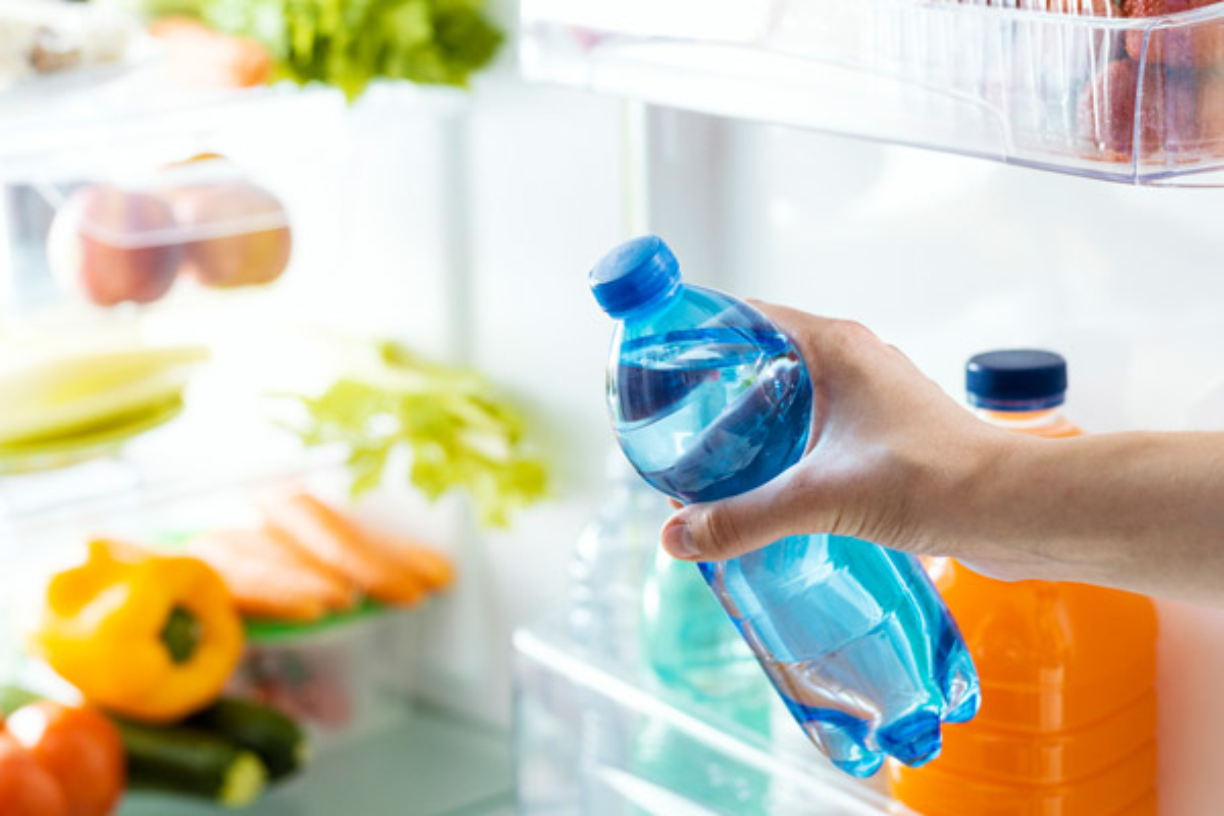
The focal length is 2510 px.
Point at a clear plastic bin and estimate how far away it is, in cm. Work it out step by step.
Location: (335, 672)
Edges: (231, 680), (415, 666)
Span in the image = √((415 - 231)² + (680 - 666)²) = 185 px
True span ≈ 10.1 cm
Distance from the camera = focal length × true span / span in the image = 2510 × 10.1 / 185 = 137.0 cm
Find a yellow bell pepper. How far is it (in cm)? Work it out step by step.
Location: (141, 631)
Edges: (45, 604), (237, 659)
Span in the image = √((237 - 45)² + (659 - 604)²) = 200 px
True span ≈ 10.1 cm
Distance from the camera = focal length × true span / span in the image = 2510 × 10.1 / 200 = 126.8 cm
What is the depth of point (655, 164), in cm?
117.8
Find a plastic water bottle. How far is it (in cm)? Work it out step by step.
Location: (786, 588)
Edges: (615, 249), (925, 759)
Span in the image = √((925 - 615)² + (759 - 249)²) = 597 px
True span ≈ 22.1 cm
Distance from the camera = focal length × true span / span in the image = 2510 × 22.1 / 597 = 92.9 cm
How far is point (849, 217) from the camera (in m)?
1.113
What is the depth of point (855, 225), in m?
1.112
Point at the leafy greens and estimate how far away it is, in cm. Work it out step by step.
Location: (427, 429)
Edges: (294, 396), (545, 480)
Span in the image = √((545 - 294)² + (480 - 396)²) = 265 px
True span ≈ 13.7 cm
Distance from the camera = focal length × true span / span in the image = 2510 × 13.7 / 265 = 129.8 cm
